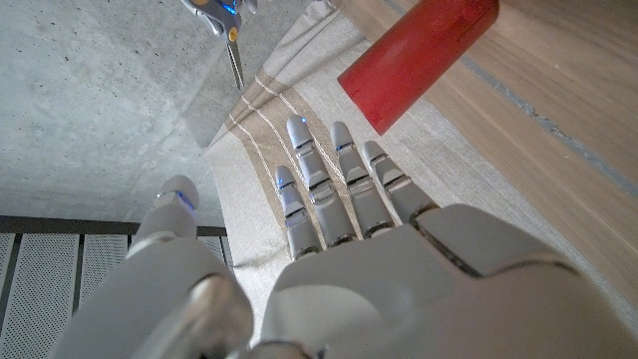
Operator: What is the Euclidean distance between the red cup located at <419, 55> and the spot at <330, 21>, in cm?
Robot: 74.8 cm
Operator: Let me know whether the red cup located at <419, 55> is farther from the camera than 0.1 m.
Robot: Yes
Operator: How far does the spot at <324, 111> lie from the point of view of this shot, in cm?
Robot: 74.0 cm
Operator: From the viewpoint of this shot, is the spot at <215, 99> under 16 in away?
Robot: No
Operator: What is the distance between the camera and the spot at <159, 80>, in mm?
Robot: 855 mm
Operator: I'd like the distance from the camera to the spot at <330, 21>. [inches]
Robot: 31.7 in
